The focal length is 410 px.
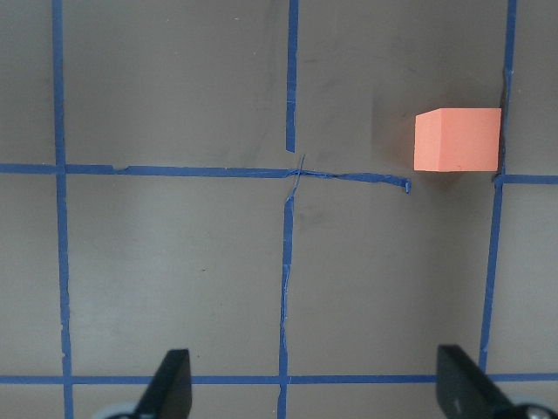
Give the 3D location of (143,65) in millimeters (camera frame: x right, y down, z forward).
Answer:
(-143, -152, 423)

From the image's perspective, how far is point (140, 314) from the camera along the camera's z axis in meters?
0.455

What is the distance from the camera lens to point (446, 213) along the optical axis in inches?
18.11

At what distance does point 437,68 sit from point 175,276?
367 millimetres

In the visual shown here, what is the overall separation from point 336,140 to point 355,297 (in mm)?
180

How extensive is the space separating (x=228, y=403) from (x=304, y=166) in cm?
28.9

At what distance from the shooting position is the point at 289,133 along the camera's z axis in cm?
44.0

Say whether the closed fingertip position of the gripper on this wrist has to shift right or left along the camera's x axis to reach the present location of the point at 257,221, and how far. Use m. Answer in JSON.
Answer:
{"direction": "left", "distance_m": 0.037}

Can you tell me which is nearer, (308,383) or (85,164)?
(85,164)

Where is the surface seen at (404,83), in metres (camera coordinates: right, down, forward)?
(0.136, -0.139, 0.440)

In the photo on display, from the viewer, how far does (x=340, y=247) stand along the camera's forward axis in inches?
18.03

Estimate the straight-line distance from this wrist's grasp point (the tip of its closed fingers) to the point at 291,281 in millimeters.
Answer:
300

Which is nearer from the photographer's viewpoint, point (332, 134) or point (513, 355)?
point (332, 134)

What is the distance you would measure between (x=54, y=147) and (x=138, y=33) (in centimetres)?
14.8

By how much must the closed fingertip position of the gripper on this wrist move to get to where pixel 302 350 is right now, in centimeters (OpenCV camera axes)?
(1.3, 10.4, 31.0)

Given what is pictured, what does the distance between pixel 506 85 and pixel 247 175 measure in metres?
0.304

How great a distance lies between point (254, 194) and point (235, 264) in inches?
3.23

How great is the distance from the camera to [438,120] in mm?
391

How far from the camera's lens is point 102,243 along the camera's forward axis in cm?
44.3

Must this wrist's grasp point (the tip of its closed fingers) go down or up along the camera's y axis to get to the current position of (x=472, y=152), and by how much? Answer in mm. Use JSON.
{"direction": "up", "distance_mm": 115}

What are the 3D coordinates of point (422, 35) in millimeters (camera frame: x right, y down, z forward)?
(153, -189, 435)

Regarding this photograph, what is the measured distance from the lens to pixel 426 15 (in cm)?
43.2

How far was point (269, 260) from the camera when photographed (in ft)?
1.494

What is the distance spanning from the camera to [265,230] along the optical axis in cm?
45.1
